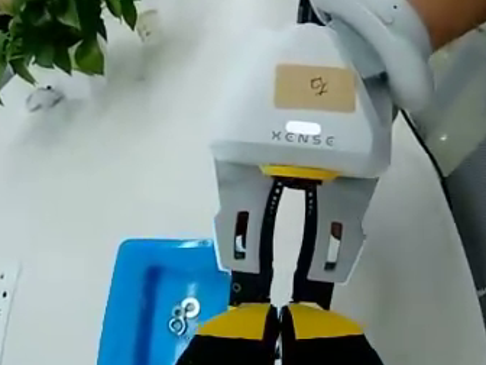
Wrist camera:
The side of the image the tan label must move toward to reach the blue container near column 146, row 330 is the left.
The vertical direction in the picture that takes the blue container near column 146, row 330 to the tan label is up.
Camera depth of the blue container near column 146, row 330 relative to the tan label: farther.
